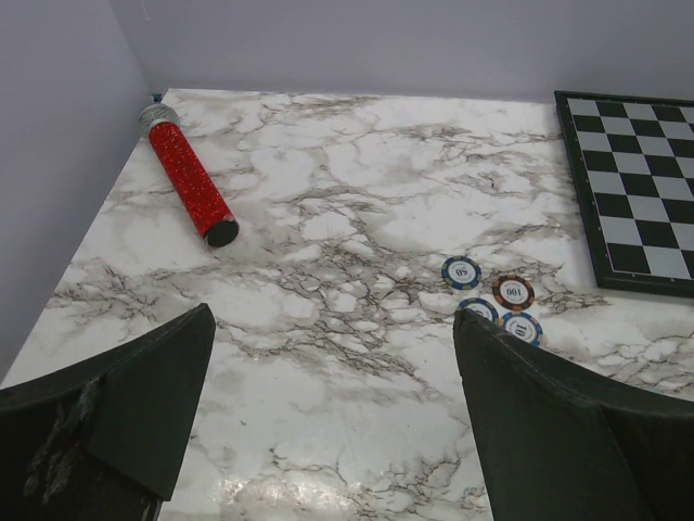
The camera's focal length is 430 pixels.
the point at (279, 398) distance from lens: 358 mm
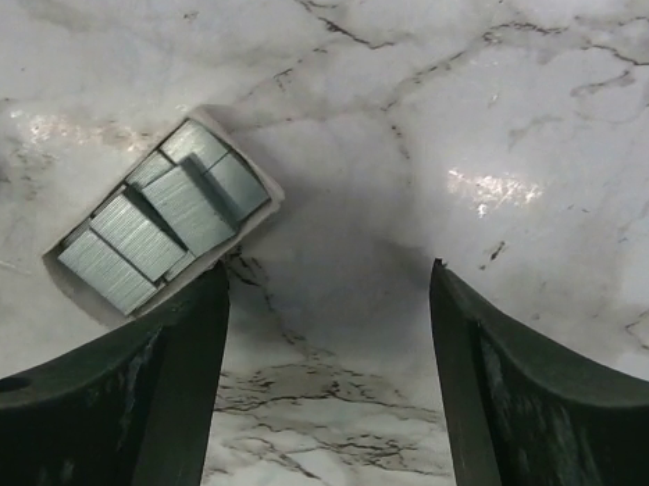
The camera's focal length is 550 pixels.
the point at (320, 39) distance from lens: 128 mm
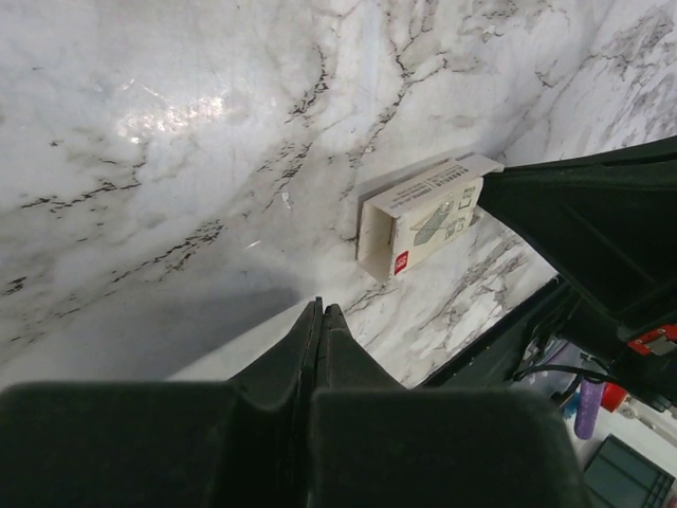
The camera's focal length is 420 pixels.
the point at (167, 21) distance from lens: 85 mm
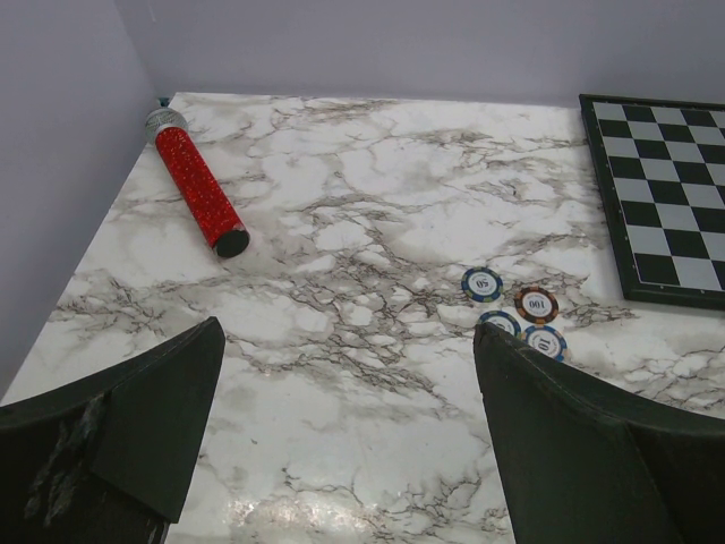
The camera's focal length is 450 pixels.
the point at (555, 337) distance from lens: 394 mm
